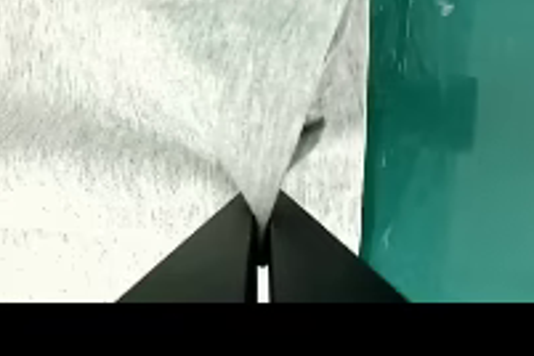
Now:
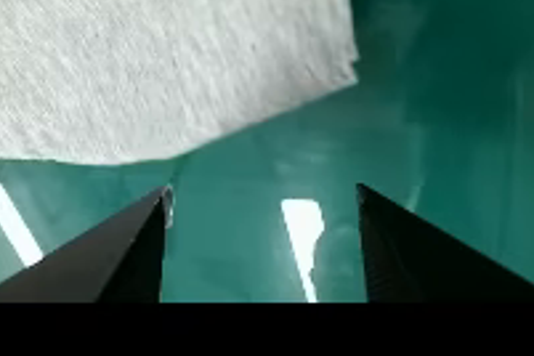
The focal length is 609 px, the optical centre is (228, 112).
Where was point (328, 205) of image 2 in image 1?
out of view
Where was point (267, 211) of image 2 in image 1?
out of view
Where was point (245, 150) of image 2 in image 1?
out of view
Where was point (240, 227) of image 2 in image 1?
out of view
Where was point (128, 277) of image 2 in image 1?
on the gripper
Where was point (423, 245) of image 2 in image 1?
on the gripper
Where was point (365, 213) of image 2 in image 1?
on the gripper
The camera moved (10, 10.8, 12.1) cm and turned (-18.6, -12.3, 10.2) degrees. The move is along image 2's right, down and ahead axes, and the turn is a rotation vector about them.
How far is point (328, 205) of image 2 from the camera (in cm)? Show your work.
Match in image 1: out of view, so can't triangulate
Depth ≈ 19.4 cm
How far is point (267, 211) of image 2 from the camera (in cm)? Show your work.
Match in image 1: out of view, so can't triangulate
Depth ≈ 20.3 cm
